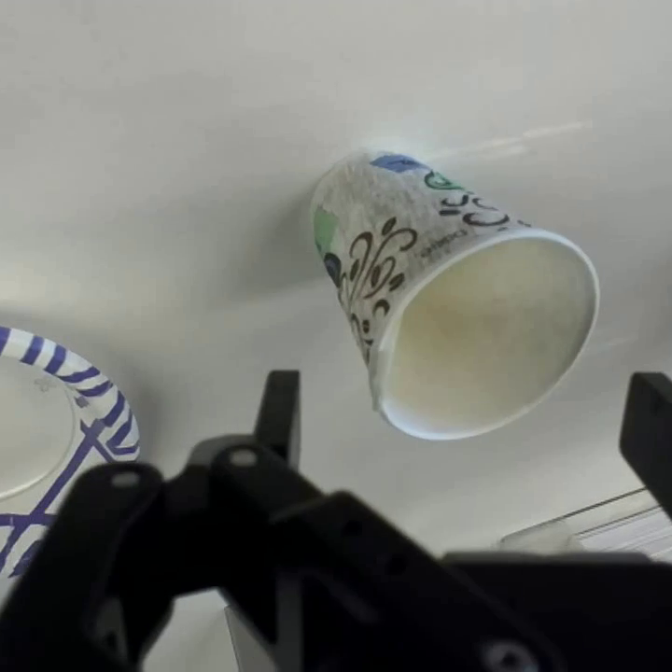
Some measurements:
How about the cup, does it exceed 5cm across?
yes
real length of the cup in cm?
11.6
